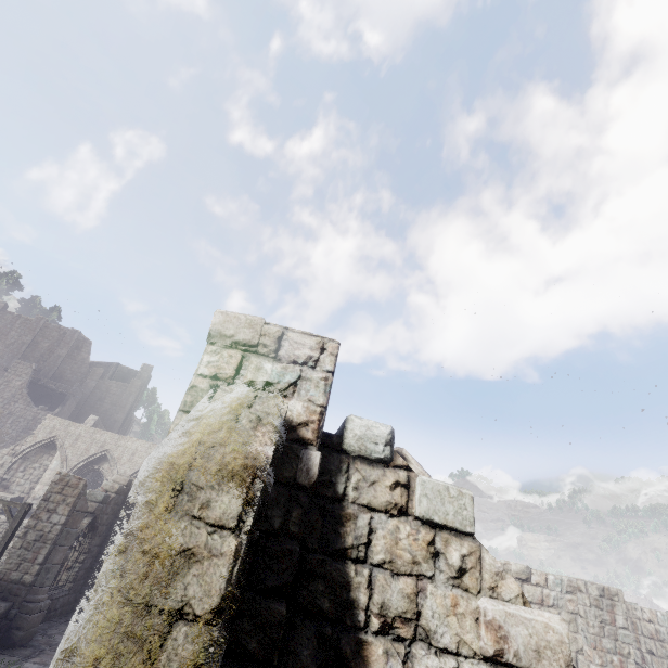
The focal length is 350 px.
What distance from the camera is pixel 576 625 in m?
10.5

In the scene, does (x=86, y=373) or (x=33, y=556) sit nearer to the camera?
(x=33, y=556)

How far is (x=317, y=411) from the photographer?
125 inches

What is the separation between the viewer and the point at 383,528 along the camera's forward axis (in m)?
2.99

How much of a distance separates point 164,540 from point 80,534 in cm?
2064

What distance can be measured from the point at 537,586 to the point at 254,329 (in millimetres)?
13074

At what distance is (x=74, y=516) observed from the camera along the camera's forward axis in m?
14.1

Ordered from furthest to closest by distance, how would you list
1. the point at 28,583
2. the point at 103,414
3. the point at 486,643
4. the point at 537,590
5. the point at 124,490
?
the point at 103,414, the point at 124,490, the point at 28,583, the point at 537,590, the point at 486,643

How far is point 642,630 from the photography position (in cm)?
1288

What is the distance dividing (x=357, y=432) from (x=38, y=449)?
34753 millimetres

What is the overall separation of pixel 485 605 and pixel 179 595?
8.06ft

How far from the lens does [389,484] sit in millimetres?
3182

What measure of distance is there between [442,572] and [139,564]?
7.84ft

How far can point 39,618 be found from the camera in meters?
12.9

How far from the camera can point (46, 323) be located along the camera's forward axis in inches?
1876

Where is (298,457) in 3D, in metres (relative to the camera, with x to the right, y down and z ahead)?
(-0.30, 1.06, 2.94)

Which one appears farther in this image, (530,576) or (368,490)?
(530,576)

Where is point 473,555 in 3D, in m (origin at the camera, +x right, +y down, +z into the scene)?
(1.21, 1.93, 3.00)

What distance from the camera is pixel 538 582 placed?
10960 mm

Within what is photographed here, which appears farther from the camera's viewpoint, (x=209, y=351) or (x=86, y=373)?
(x=86, y=373)

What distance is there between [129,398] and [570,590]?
5208 centimetres

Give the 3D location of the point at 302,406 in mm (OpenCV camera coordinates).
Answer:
(-294, 674, 3179)

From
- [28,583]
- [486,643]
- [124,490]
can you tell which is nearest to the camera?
[486,643]
